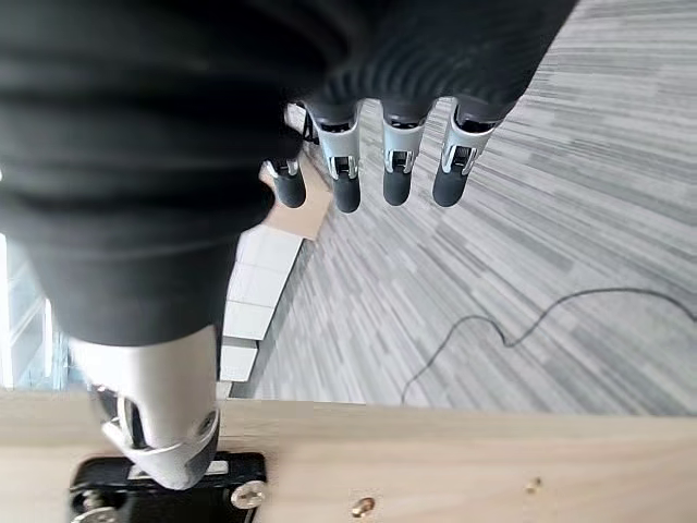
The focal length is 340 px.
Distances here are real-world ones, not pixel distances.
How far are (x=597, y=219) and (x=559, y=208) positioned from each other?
0.101 meters

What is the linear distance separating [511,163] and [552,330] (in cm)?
51.7

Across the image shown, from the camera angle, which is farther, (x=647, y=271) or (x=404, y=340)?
(x=404, y=340)

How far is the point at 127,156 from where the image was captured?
0.155 feet

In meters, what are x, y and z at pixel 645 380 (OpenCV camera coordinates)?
(0.600, 0.195, 0.644)

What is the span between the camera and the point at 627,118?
772 mm

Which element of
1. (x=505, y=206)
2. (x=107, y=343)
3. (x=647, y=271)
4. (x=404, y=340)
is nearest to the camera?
(x=107, y=343)

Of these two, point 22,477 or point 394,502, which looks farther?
point 394,502

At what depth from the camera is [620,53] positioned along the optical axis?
81.3cm

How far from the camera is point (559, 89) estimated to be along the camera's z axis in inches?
36.99

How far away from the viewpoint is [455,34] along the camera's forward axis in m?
0.065

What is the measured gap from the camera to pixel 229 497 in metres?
0.126

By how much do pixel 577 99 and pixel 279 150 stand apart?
114.2 cm

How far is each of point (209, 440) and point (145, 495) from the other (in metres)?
0.049

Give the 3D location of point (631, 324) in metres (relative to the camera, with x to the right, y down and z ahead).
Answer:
(0.607, 0.092, 0.686)

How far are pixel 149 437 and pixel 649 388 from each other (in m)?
0.869

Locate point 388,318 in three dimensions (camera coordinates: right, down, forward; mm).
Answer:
(240, 169, 1442)

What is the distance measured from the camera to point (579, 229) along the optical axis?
32.19 inches

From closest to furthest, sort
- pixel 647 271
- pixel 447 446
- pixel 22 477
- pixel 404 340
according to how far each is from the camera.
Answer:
pixel 22 477
pixel 447 446
pixel 647 271
pixel 404 340

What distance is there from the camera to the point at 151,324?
0.060 meters

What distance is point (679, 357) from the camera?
1.987 feet
